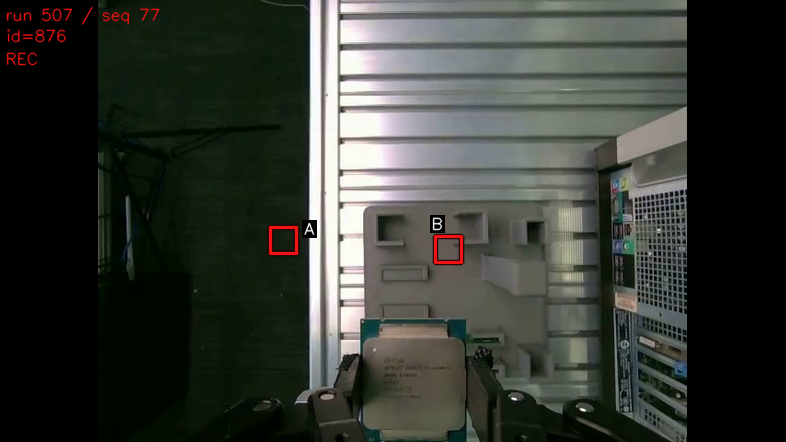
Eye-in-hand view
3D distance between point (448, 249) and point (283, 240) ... 94.3 centimeters
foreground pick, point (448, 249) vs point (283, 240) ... Point (448, 249)
